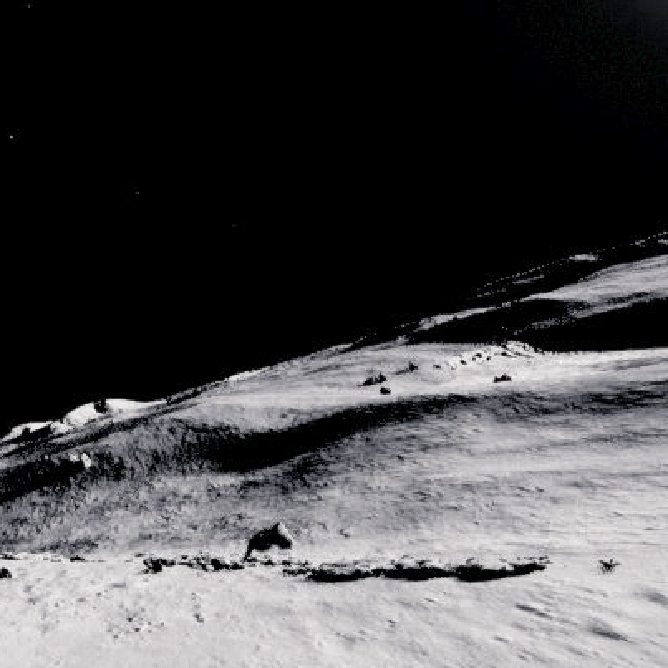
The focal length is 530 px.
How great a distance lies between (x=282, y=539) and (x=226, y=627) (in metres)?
21.1

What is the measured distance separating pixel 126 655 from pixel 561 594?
41.8 feet

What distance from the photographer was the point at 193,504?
2922 inches

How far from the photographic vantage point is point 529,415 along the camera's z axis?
241 feet

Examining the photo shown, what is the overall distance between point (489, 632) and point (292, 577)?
927 cm

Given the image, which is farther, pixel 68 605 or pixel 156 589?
pixel 156 589

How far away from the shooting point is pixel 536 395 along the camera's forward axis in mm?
81439

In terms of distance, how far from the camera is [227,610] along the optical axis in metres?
18.0

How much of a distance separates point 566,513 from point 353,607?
22237 mm

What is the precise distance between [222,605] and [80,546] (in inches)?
2251

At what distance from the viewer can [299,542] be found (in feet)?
137

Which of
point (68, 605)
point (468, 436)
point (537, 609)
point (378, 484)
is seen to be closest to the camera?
point (537, 609)

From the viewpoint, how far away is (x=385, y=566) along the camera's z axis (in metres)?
22.5

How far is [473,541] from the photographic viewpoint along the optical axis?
34.0m

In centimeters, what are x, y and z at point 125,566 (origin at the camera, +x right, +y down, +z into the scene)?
(-1088, 1181, 2753)

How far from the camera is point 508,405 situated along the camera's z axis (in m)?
79.6

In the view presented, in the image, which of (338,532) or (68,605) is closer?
(68,605)

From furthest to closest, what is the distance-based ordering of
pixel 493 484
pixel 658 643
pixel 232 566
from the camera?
pixel 493 484 > pixel 232 566 > pixel 658 643

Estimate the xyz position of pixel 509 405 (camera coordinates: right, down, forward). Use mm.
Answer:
(23809, 9601, 79465)

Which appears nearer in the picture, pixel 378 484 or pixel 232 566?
pixel 232 566

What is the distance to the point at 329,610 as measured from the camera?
1762 centimetres

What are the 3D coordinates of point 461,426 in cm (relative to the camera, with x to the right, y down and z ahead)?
(1600, 1183, 7387)

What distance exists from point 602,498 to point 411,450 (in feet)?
102
